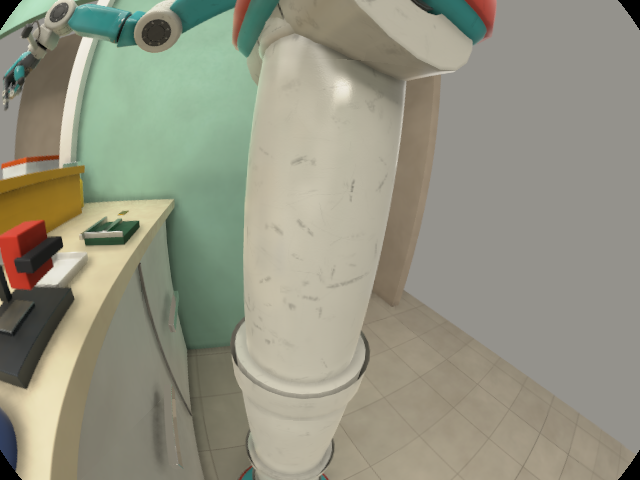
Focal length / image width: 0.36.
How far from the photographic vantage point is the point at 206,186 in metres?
1.007

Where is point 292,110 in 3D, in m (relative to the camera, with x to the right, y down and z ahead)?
(-0.012, -0.058, 0.091)

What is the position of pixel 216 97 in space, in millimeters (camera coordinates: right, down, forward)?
(-492, -677, 875)

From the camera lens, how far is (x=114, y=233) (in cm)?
38.1

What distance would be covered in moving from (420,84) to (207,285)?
228.1cm

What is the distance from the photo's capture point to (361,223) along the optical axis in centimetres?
11.0

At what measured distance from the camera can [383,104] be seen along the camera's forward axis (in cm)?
9.3

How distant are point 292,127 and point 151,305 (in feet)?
2.667

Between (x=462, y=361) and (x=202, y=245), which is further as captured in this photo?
(x=462, y=361)

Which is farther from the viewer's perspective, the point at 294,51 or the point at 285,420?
the point at 285,420

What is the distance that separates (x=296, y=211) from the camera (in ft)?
0.338

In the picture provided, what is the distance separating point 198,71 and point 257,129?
1.143m

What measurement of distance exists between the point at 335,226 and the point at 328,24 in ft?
0.297

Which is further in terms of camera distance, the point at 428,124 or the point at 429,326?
the point at 429,326

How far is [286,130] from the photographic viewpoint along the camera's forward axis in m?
0.094

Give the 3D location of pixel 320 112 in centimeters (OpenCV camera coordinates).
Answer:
(0.0, -5.5, 8.9)

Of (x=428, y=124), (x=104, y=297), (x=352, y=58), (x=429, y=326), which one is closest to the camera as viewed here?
(x=352, y=58)

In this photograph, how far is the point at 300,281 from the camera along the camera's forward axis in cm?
11.3

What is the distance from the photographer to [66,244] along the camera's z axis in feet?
1.068

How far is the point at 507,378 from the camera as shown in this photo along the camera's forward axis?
3.689 ft

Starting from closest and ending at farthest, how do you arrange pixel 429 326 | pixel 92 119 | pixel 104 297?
pixel 104 297, pixel 92 119, pixel 429 326

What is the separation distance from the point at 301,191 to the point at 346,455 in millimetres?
1220

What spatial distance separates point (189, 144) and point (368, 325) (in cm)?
178.1
